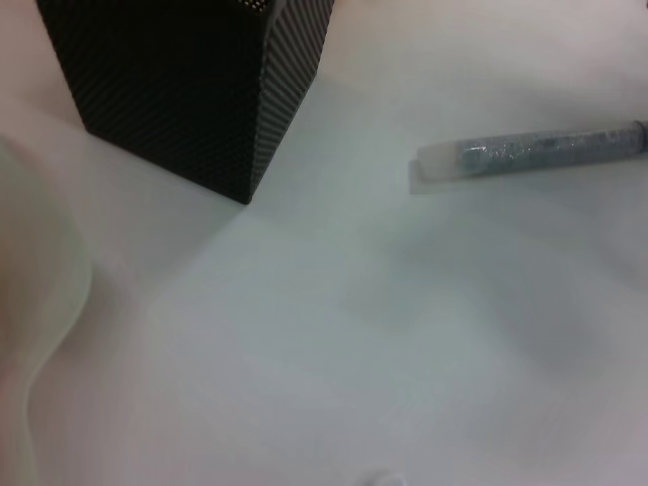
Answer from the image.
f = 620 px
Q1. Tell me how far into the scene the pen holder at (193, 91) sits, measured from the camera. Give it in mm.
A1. 185mm

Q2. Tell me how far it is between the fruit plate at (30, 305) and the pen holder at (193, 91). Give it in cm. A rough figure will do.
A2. 8cm

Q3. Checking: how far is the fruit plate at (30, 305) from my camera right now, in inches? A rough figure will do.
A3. 8in

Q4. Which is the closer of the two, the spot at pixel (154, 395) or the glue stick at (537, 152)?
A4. The spot at pixel (154, 395)

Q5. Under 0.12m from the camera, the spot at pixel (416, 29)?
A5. No

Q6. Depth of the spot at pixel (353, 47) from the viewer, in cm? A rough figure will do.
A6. 28cm

